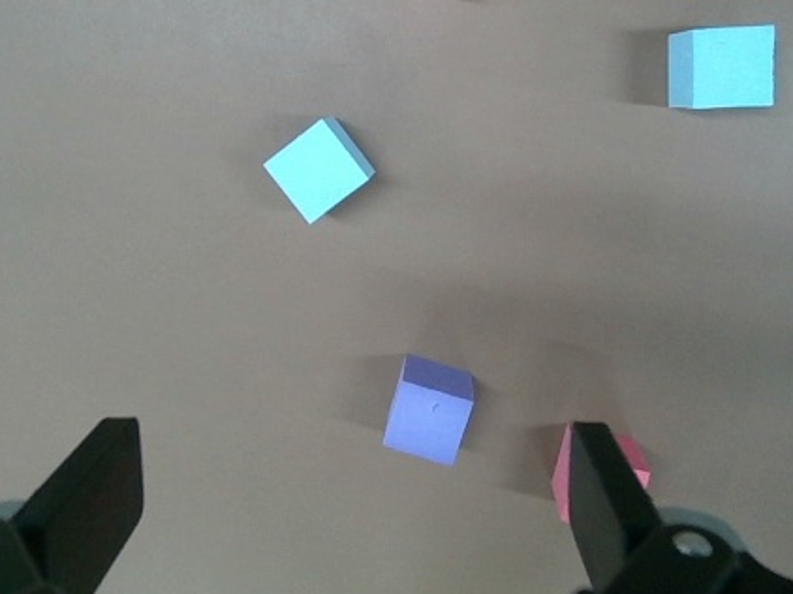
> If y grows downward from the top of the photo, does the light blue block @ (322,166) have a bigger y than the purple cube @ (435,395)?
no
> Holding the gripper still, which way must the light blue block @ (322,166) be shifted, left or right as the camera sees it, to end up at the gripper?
right
